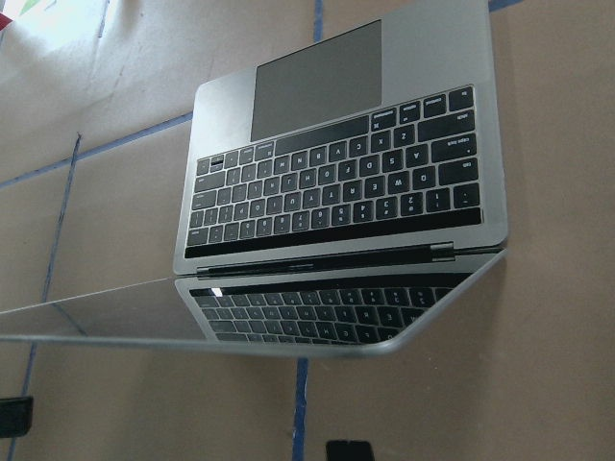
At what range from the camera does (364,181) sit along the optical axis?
1.138 feet

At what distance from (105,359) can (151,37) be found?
423mm

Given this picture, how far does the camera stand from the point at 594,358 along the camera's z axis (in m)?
0.244

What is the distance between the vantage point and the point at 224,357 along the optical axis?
1.262ft

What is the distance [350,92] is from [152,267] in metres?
0.272

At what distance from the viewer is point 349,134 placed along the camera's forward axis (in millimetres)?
368

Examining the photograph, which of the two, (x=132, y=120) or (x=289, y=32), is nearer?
(x=289, y=32)

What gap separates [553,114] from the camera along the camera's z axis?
29.1 centimetres

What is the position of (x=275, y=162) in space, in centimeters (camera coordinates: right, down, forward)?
(-2.9, -6.0, 40.5)

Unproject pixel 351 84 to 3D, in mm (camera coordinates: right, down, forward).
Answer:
(38, -125, 383)

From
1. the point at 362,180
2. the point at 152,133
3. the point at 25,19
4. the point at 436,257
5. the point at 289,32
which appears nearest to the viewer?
the point at 436,257

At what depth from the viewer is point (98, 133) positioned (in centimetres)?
61.4

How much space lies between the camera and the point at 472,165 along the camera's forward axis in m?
0.303

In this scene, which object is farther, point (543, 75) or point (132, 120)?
point (132, 120)

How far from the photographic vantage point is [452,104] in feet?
1.065

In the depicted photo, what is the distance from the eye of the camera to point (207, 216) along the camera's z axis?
0.434 metres

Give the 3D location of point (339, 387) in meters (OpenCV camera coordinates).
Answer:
(0.023, 0.115, 0.320)

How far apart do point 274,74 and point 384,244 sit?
0.726 ft

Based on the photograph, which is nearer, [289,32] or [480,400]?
[480,400]

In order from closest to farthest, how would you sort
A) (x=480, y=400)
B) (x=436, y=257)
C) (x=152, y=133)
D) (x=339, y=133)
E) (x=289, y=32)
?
1. (x=480, y=400)
2. (x=436, y=257)
3. (x=339, y=133)
4. (x=289, y=32)
5. (x=152, y=133)

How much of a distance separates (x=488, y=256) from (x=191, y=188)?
29.9cm

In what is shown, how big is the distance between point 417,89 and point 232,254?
210 mm

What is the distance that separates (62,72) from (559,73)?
0.739m
